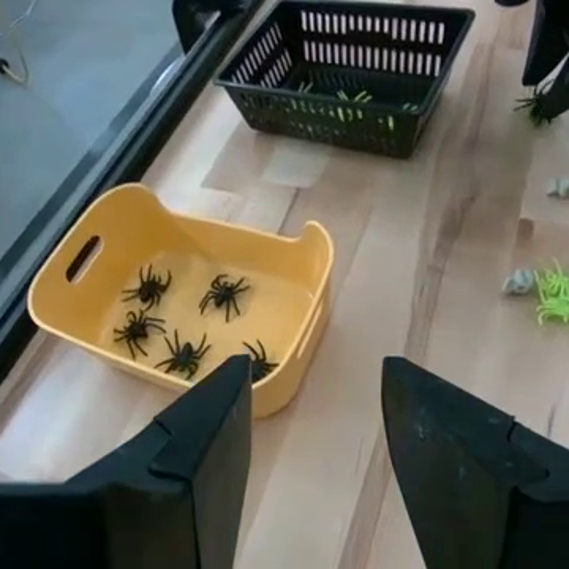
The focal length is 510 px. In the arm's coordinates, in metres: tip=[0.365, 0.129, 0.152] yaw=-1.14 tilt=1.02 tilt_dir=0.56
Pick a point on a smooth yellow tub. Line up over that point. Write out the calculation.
Smooth yellow tub: pixel (103, 301)
Going straight down, the gripper lands at: (365, 536)
Gap right in the image: about -0.146 m
Gap up in the image: about 0.137 m
Image right, in the arm's axes = (cos(yaw), sin(yaw)) = (cos(-1.14), sin(-1.14)) = (0.418, -0.909)
Image up, in the arm's axes = (-sin(yaw), cos(yaw)) = (0.909, 0.418)
Move = gap right * image right + gap up * image up = -0.146 * (0.418, -0.909) + 0.137 * (0.909, 0.418) = (0.064, 0.190) m
New position = tip + move = (0.365, 0.129) + (0.064, 0.190) = (0.429, 0.319) m
Length of the move = sqrt(0.064^2 + 0.190^2) = 0.200 m
Lined up before moving (within 0.02 m)? 0.200 >= 0.02, so no
